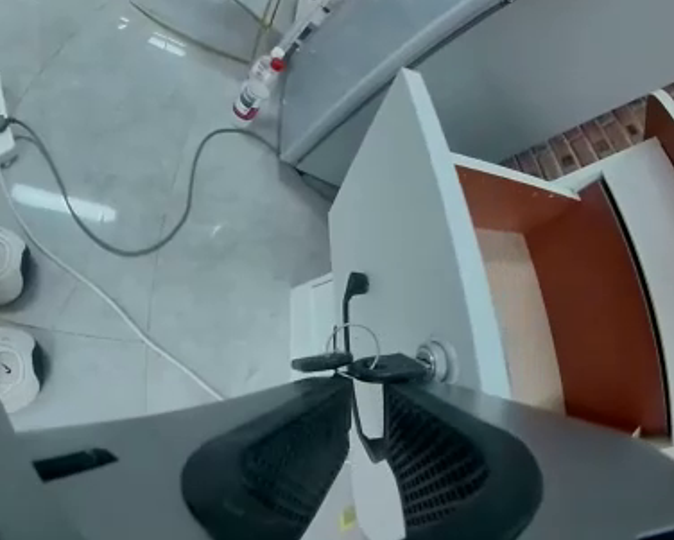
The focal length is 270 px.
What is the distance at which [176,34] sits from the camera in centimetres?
61.0

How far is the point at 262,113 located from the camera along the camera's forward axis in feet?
2.522

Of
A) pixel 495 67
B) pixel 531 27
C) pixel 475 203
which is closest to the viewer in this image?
pixel 475 203

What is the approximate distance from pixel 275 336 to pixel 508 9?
2.656ft

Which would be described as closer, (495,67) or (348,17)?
(495,67)

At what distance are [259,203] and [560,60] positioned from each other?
0.799 meters

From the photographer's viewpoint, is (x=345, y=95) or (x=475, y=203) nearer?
(x=475, y=203)

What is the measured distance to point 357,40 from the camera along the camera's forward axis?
506 mm

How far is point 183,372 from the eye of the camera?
0.477 m

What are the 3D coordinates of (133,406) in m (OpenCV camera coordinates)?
(-0.359, 0.245, 0.403)

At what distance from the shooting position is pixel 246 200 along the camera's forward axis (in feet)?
2.176

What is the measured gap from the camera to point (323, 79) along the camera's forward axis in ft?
1.984

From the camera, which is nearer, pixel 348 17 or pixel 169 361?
pixel 169 361

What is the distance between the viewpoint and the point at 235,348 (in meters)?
0.555

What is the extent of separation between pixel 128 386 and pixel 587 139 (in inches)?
50.51

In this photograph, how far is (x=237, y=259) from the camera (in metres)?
0.611

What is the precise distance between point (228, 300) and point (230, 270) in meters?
0.069

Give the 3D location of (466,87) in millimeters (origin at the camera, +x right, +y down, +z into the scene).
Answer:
(279, -396, 467)

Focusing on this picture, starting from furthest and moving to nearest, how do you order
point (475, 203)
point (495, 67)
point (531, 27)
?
point (495, 67), point (531, 27), point (475, 203)

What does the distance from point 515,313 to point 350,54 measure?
0.637 metres

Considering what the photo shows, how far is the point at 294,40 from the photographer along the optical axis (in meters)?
0.794

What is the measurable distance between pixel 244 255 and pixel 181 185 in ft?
0.711

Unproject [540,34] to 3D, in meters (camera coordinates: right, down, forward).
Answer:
(0.383, -0.444, 0.316)
